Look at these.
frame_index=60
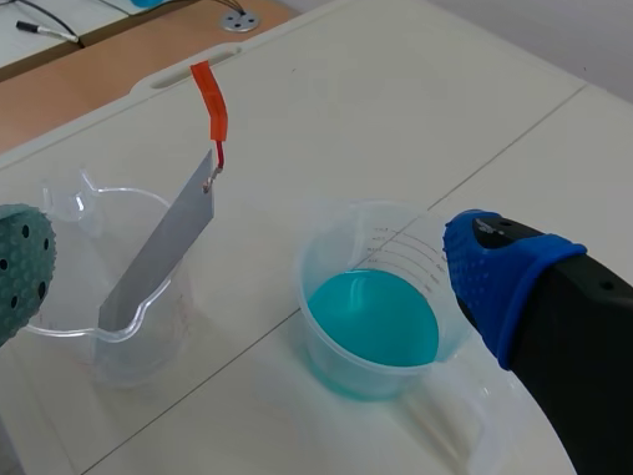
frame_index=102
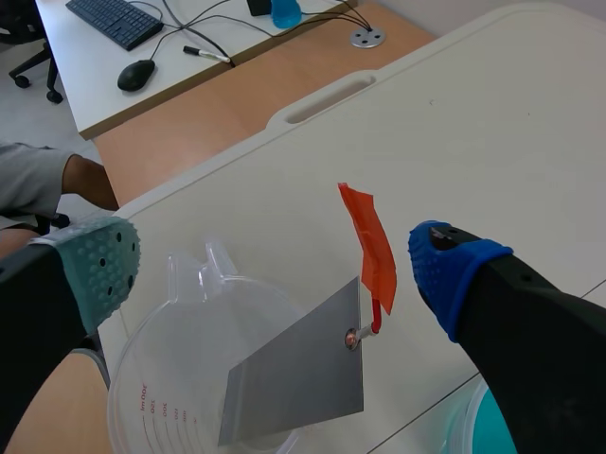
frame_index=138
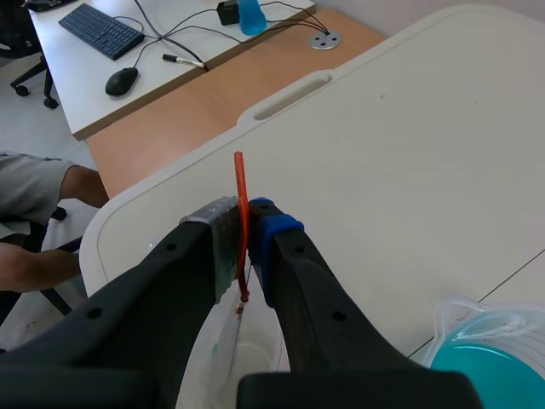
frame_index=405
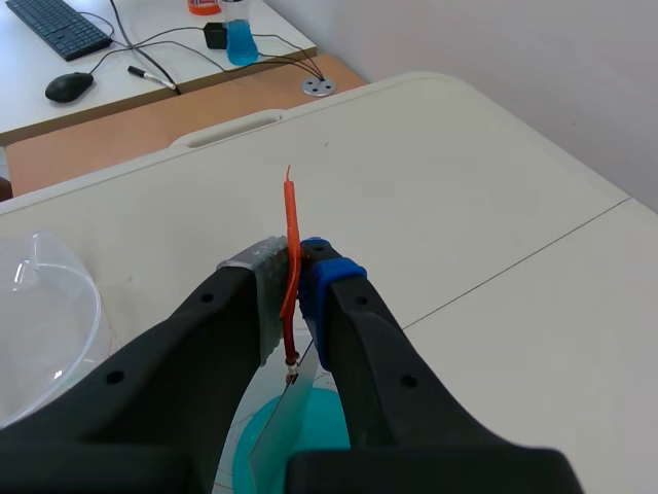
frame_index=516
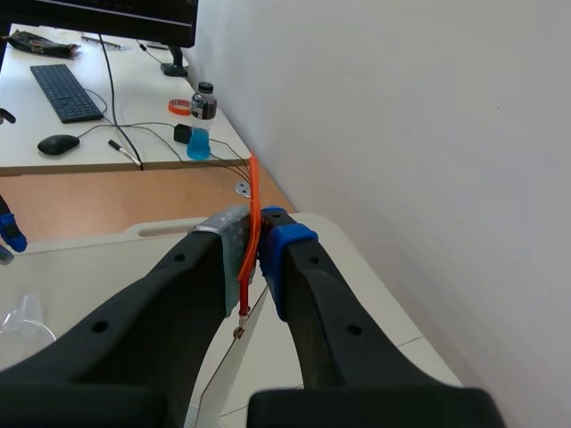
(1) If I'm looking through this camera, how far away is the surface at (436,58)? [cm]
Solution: About 56.9 cm
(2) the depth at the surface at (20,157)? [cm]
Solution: About 83.5 cm
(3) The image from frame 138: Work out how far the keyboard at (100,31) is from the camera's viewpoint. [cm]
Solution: About 95.9 cm
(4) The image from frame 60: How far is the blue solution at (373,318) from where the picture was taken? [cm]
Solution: About 30.1 cm
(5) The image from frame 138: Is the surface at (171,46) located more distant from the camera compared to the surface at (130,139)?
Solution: Yep
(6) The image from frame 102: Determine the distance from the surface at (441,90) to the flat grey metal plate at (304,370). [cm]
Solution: About 30.4 cm
